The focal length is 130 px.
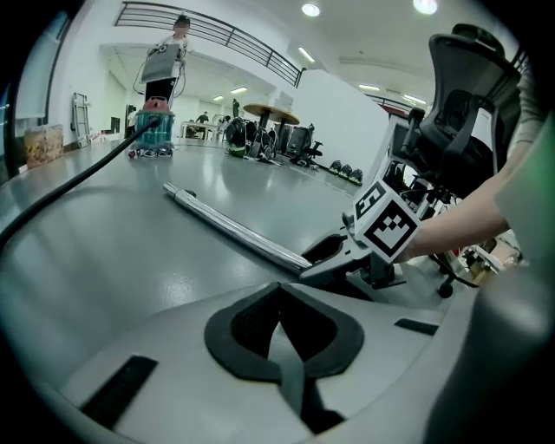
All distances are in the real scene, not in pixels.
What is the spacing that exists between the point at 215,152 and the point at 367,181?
1.585 metres

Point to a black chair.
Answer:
(472, 78)

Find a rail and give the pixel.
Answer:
(226,35)

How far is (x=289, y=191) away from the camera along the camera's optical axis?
28.33 inches

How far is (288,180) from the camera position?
0.945 meters

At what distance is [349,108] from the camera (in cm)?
298.1

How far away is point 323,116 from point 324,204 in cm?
450.9

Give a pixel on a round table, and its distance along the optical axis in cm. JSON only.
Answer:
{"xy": [271, 111], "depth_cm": 164.2}

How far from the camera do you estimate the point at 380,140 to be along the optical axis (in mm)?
2763

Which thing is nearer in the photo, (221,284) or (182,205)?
(221,284)

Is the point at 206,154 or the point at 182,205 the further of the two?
the point at 206,154

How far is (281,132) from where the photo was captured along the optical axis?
2.134 meters

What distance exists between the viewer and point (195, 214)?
0.314 metres

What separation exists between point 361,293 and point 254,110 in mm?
2566

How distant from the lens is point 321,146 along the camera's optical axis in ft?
12.586

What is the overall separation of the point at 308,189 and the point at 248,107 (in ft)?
6.064

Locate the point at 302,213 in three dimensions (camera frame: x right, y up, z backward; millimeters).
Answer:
(96, 21, -501)

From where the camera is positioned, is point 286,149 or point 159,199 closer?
point 159,199

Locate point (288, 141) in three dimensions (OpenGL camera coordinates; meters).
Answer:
(0.365, 2.583, -3.986)

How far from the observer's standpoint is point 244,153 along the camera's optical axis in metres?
1.312
